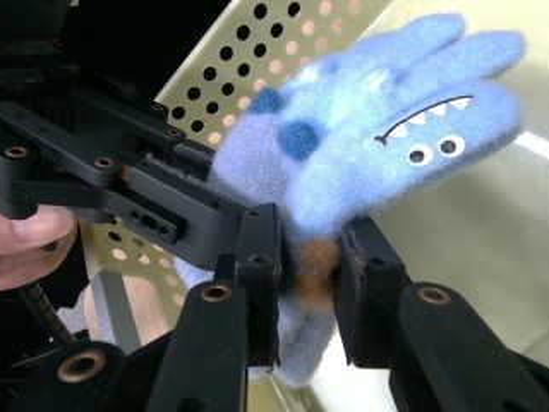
Prompt: I want to know how far the spot at pixel (395, 62) is from the camera. Answer in a sentence.
Response: Relative to the camera, the spot at pixel (395, 62) sits at a depth of 0.102m.

Prompt: How far into the scene is the spot at pixel (433, 237), counting from the camera? Answer in a sentence.
Response: The spot at pixel (433, 237) has a depth from the camera of 0.183m.

Prompt: Depth reading at the spot at pixel (412, 88)? Answer in a sentence.
Response: From the viewpoint of this photo, the spot at pixel (412, 88) is 0.093m away.

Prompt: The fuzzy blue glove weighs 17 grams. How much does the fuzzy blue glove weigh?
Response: The fuzzy blue glove weighs 17 grams.

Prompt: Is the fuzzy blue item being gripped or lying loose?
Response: It is being gripped between the black jaws.

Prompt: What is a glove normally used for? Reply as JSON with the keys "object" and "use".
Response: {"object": "glove", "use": "keeping a hand warm"}

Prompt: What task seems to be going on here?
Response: Picking up or handling a glove

Prompt: Between the spot @ (313, 284) and the spot at pixel (378, 277), what's closest to the camera? Answer in a sentence.
Response: In this photo, of the spot @ (313, 284) and the spot at pixel (378, 277), the one closer to the camera is the spot at pixel (378, 277).

